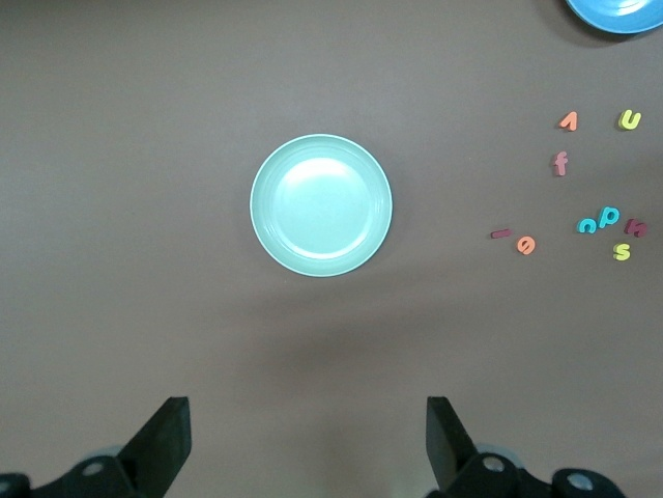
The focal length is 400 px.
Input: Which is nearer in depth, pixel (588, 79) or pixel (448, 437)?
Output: Pixel (448, 437)
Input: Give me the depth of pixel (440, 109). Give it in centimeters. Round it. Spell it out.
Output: Fifty-six centimetres
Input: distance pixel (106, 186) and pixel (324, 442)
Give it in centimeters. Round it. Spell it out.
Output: Fifty-one centimetres
